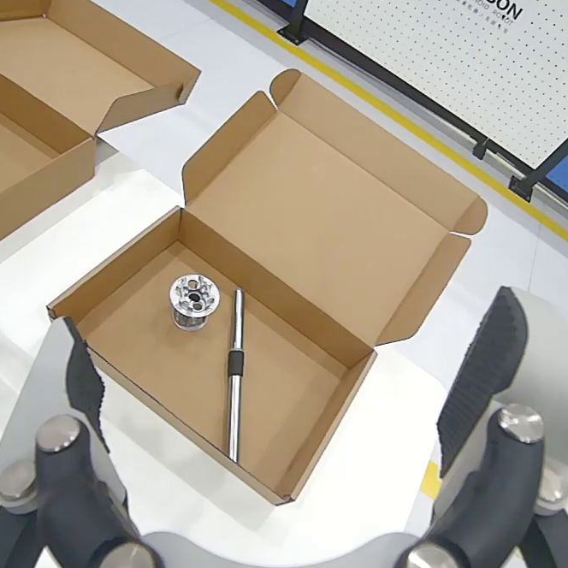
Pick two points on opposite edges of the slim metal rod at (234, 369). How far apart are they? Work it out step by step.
Real size ≈ 19.9 cm
Edges: (230, 458), (239, 288)
Size in the image = √((239 − 230)² + (458 − 288)²) = 170 px
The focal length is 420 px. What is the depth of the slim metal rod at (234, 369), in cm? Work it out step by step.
Depth = focal length × real size ÷ size in the image = 420 × 19.9 ÷ 170 = 49.2 cm
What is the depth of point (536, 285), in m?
1.474
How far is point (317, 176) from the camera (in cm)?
54.9
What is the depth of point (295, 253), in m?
0.521
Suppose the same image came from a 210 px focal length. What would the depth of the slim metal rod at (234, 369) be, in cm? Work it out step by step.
Depth = focal length × real size ÷ size in the image = 210 × 19.9 ÷ 170 = 24.6 cm
